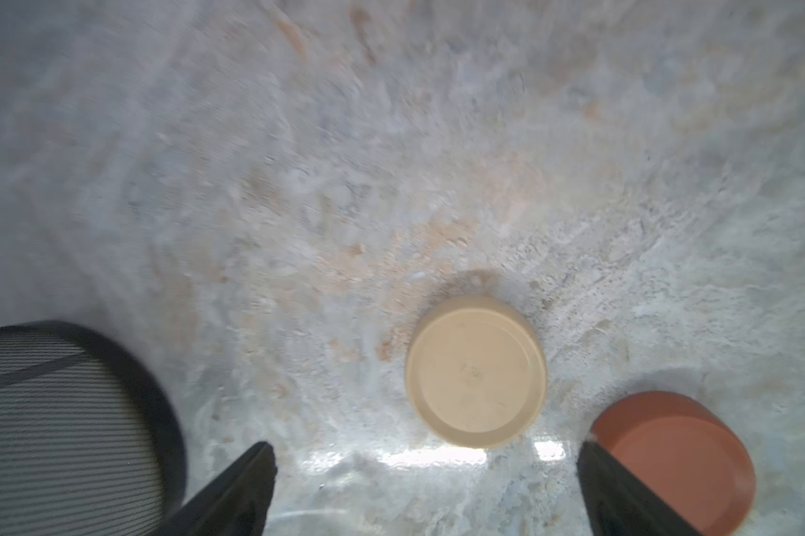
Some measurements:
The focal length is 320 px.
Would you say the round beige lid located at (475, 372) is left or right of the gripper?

right

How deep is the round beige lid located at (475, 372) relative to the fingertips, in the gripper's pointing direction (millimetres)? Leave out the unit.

80

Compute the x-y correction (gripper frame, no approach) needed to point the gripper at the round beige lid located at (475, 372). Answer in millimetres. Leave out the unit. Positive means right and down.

24, 40

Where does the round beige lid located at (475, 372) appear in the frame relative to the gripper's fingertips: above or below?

above

